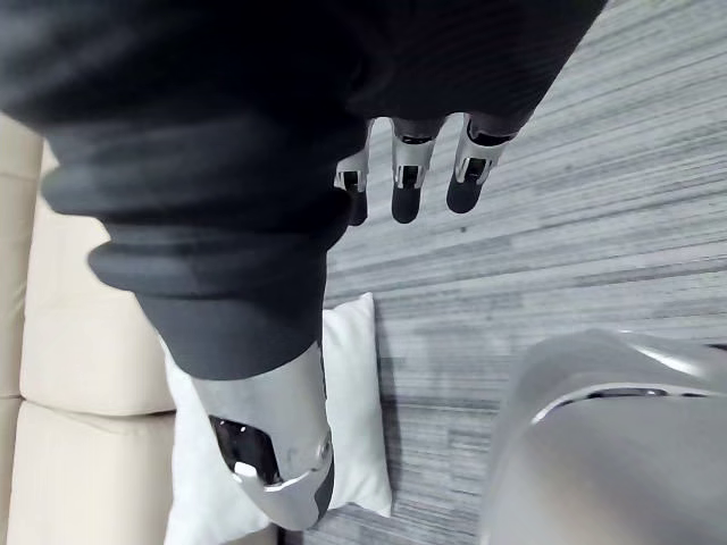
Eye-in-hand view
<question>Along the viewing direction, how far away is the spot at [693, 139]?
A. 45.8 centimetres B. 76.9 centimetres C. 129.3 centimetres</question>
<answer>A</answer>
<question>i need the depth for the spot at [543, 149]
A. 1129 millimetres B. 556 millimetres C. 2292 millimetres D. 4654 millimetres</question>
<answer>B</answer>
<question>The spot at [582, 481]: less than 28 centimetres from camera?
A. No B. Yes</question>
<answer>B</answer>
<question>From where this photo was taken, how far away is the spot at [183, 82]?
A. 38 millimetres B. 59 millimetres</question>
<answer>A</answer>
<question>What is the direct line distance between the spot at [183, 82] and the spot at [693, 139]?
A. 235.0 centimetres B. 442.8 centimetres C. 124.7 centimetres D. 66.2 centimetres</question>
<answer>D</answer>
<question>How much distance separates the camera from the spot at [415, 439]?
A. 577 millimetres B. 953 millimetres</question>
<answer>A</answer>
